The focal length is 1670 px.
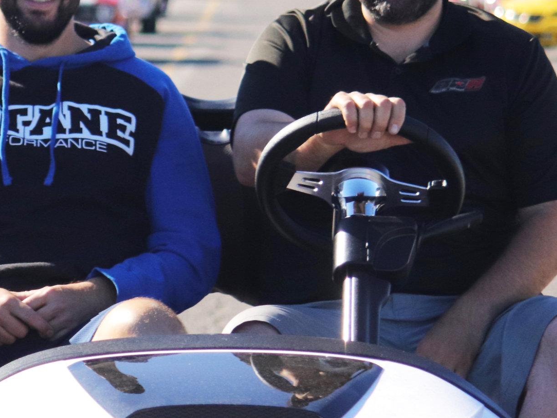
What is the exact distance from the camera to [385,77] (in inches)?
158

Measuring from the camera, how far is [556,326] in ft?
11.4

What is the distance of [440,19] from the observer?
405 centimetres

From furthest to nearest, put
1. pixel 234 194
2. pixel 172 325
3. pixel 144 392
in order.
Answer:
pixel 234 194, pixel 172 325, pixel 144 392

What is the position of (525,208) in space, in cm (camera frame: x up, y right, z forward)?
(0, 57, 395)

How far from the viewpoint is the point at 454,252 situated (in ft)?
13.0

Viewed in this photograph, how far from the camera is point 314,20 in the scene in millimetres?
4115

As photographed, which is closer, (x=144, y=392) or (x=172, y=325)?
(x=144, y=392)

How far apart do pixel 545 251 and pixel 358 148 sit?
628mm

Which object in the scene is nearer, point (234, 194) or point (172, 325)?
point (172, 325)

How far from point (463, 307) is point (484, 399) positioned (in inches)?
38.2

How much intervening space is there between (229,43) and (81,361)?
87.6 ft

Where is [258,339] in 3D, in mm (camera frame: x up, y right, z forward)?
(-232, -35, 2978)

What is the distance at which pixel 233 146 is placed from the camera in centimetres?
400

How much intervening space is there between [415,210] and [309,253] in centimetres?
36

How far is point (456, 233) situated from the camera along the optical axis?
396cm

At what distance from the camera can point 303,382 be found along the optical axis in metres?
2.78

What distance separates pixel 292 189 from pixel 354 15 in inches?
24.7

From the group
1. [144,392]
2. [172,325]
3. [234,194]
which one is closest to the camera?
[144,392]

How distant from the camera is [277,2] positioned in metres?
46.2

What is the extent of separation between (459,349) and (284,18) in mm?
953

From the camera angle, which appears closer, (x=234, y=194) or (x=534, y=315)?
(x=534, y=315)

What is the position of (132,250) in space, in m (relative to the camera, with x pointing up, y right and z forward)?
(-0.10, -0.35, 4.00)
